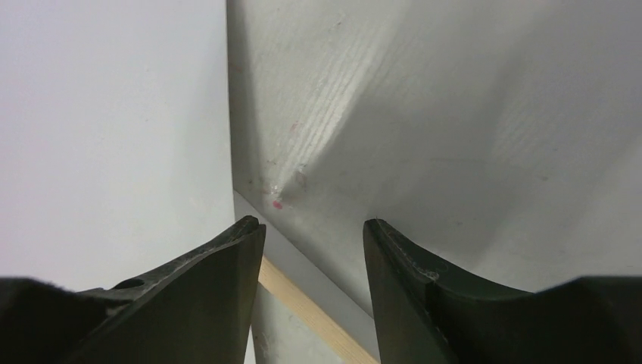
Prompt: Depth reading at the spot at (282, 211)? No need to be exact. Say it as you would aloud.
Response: one hundred sixty-five millimetres

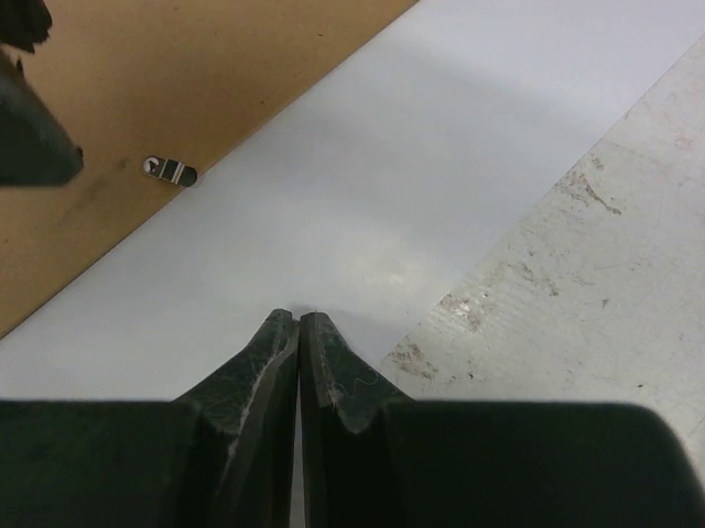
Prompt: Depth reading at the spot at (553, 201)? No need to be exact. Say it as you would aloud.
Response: one hundred fifty-four millimetres

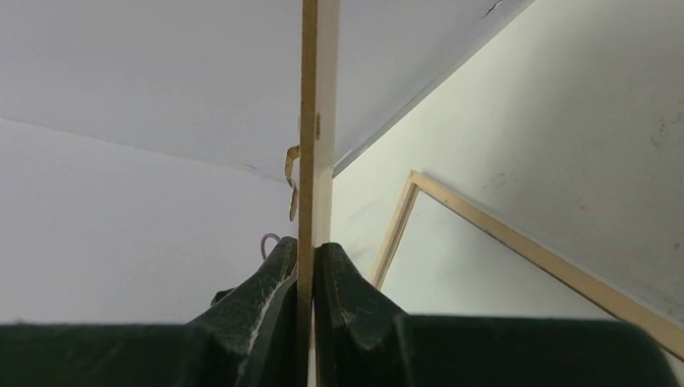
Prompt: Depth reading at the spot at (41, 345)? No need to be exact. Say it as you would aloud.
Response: thirty-one millimetres

